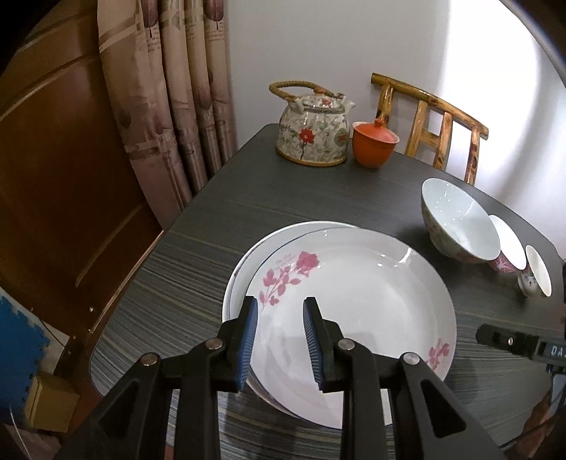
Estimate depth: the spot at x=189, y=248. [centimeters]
Close to 23 centimeters.
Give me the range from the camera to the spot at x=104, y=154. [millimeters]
473 millimeters or so.
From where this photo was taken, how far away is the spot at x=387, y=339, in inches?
Looks like 6 inches.
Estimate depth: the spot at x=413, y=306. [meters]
Estimated at 0.16 meters.
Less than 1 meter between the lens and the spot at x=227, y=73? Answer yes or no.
Yes.
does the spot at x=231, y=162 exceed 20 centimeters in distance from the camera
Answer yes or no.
Yes.
